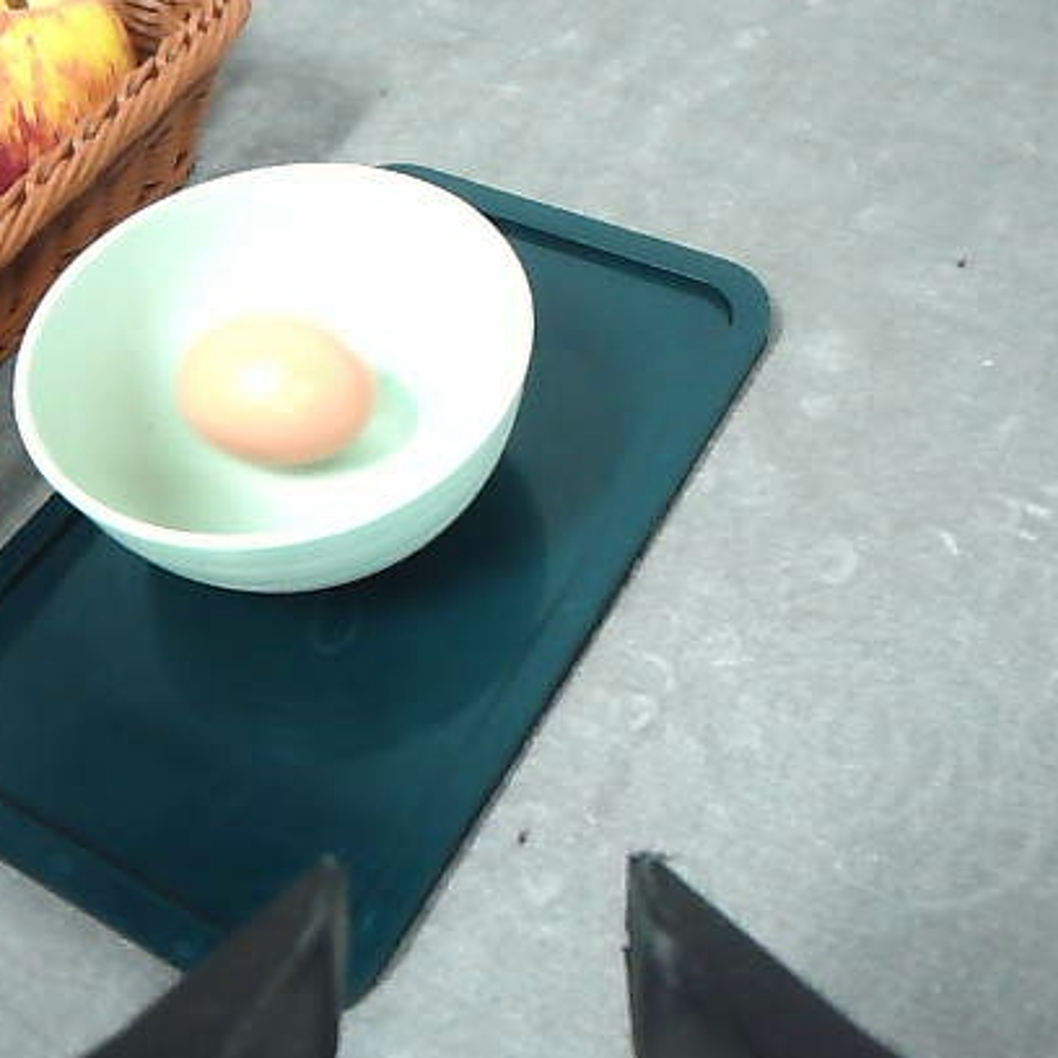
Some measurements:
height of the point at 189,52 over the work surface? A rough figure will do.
6 cm

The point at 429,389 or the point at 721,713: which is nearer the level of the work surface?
the point at 721,713

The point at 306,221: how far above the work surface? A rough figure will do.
5 cm

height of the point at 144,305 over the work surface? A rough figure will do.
5 cm

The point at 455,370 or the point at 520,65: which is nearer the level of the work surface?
the point at 520,65

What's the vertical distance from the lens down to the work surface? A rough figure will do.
27 cm

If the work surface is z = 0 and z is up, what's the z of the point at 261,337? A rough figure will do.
4 cm

